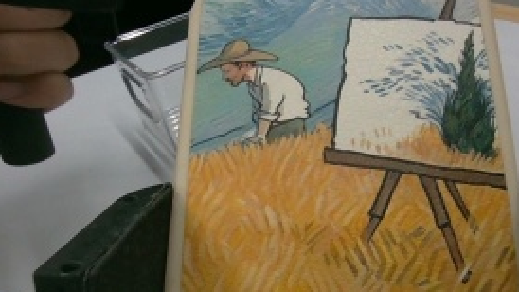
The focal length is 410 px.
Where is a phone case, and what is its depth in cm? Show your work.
Location: (349, 247)
Endpoints: (178, 157), (512, 157)
Size in the image = 512 − 178 = 334 px
Real size ≈ 7.0 cm
Depth = focal length × real size / size in the image = 410 × 7.0 / 334 = 8.6 cm
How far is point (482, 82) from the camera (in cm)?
9.0
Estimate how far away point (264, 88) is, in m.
0.091
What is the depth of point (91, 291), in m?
0.060
